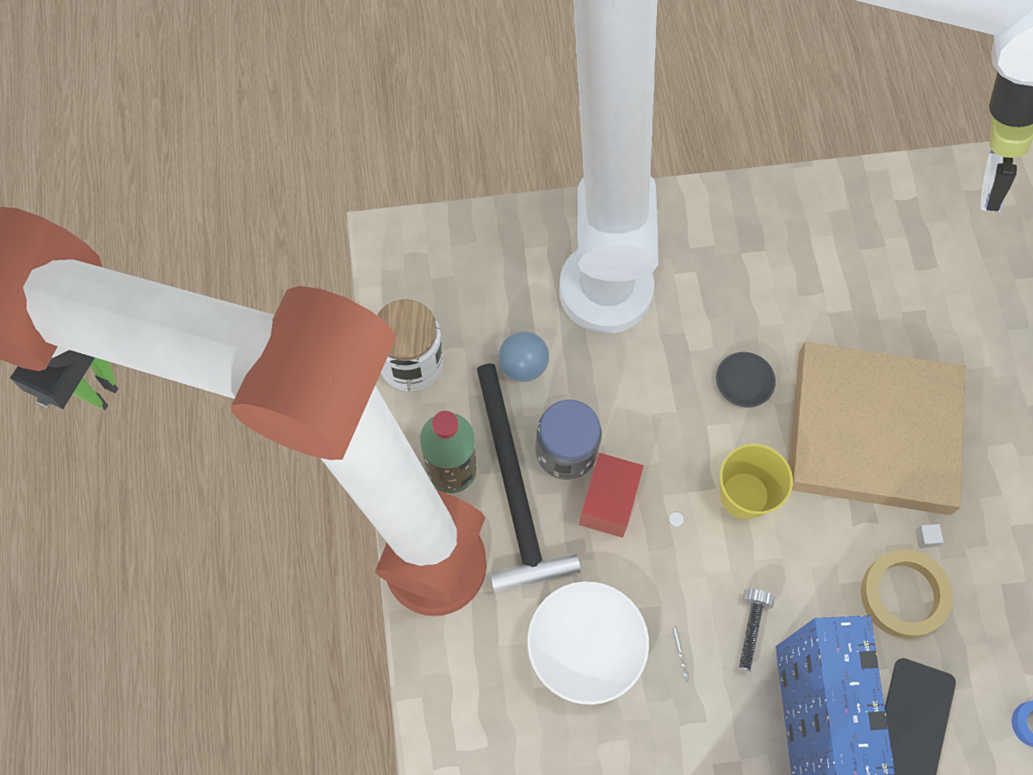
> Estimate the distance between the camera and the bowl near column 588, row 642. In m, please. Answer in JSON.
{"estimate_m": 1.48}
> Please compare the surface at column 371, row 405 and the bolt near column 753, row 623 and say which is nearer to the camera. Answer in JSON.
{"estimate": "surface at column 371, row 405"}
> does the bottle near column 448, row 451 sit closer to the lens than the surface at column 534, row 26 does
Answer in JSON.
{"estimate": true}
> Tell me how far into the scene the surface at column 1025, row 734 sits, measured from the camera. In m, please. Answer in JSON.
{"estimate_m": 1.44}
> what depth is the cup near column 754, row 481 at
In m, please. Answer in JSON.
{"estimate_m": 1.56}
> Find the depth of the surface at column 573, row 611. In m, please. Answer in JSON.
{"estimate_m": 1.49}
